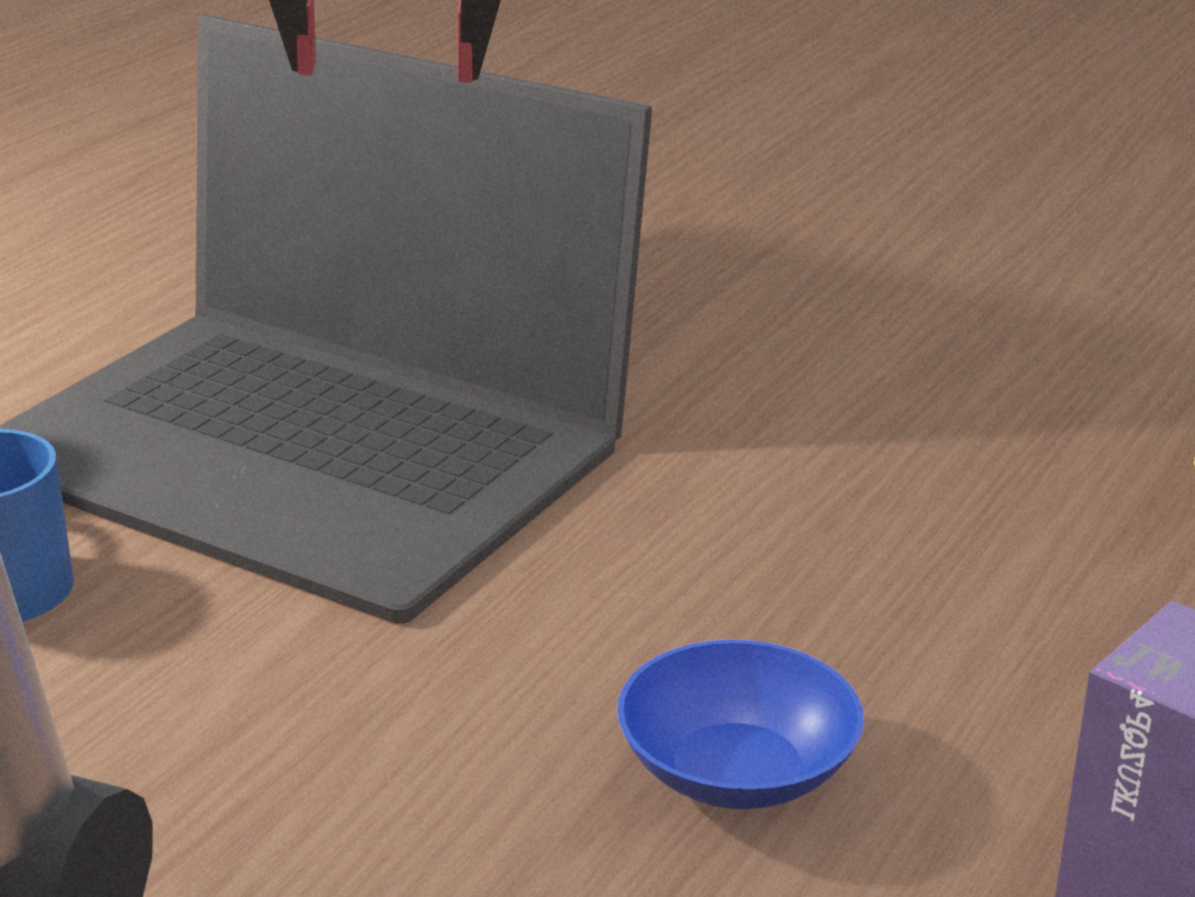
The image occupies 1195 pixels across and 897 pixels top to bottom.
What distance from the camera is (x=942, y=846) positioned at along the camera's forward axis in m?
0.912

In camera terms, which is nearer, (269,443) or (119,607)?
(119,607)

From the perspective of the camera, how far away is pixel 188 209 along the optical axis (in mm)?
1560

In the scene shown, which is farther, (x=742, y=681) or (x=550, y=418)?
(x=550, y=418)

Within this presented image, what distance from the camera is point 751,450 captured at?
1231 mm

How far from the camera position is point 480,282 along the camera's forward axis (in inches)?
48.76

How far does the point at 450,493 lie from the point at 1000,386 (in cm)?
38.4

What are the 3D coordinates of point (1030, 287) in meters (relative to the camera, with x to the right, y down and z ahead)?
(0.312, -0.116, 1.440)

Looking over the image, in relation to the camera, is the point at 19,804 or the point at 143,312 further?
the point at 143,312

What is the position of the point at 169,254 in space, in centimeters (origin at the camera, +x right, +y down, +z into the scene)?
(-31.8, -14.4, 148.5)

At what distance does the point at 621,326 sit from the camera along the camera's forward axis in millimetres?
1195

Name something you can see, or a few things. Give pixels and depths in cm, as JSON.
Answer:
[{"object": "bowl", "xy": [740, 722], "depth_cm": 98.5}]

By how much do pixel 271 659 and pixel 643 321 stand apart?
451 millimetres

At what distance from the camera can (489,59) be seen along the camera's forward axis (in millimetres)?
1880

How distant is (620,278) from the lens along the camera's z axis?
3.892 ft

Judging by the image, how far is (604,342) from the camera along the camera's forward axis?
47.40 inches

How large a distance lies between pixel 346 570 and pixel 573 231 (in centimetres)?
25.3

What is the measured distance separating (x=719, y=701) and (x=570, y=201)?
34.5cm
